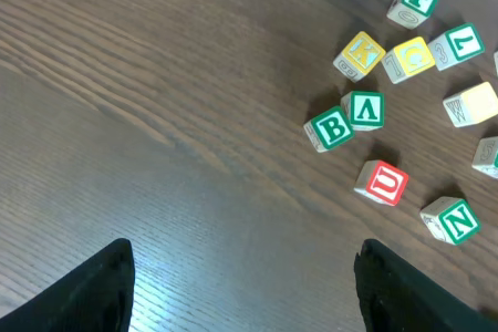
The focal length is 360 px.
Input: Please tell me the depth of the block seen at (473, 105) as seen from the camera. A rough figure will do.
Output: 32 centimetres
Input: how wide the cube seen at (447, 216) is? A rough figure will do.
Output: 4 centimetres
